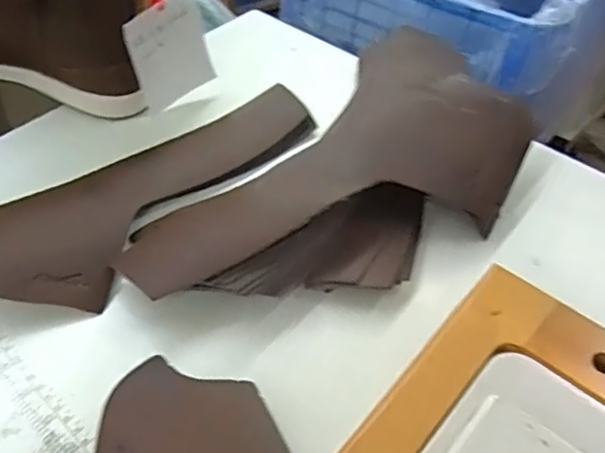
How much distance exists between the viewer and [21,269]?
40.6 centimetres

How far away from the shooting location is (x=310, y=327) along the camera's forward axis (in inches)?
17.06

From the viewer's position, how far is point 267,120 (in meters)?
0.560

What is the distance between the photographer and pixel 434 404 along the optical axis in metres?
0.393

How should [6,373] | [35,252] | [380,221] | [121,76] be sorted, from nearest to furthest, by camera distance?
[6,373]
[35,252]
[380,221]
[121,76]

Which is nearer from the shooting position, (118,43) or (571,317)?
(571,317)

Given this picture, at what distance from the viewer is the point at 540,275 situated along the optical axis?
49.4 centimetres

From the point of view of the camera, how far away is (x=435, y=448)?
1.234 ft

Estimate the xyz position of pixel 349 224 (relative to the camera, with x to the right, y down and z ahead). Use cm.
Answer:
(3.2, -0.2, 46.5)

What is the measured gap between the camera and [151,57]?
0.528 metres

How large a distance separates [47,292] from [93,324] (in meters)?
0.041

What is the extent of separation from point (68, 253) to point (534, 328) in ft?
1.051

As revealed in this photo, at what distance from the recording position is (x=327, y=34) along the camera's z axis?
1.317 metres

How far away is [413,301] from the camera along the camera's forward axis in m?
0.460

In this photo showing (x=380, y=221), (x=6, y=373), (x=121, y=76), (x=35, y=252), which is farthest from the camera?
(x=121, y=76)

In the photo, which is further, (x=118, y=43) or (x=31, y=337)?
(x=118, y=43)

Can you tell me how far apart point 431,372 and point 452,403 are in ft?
0.069

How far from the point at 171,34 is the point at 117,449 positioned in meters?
0.353

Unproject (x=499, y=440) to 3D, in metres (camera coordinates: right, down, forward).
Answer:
(0.108, 0.120, 0.377)

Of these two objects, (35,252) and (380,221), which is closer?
(35,252)

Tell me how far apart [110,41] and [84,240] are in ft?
0.593

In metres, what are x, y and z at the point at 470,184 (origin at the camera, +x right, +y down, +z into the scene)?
(0.129, -0.035, 0.508)

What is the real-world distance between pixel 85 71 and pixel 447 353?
37.9 centimetres
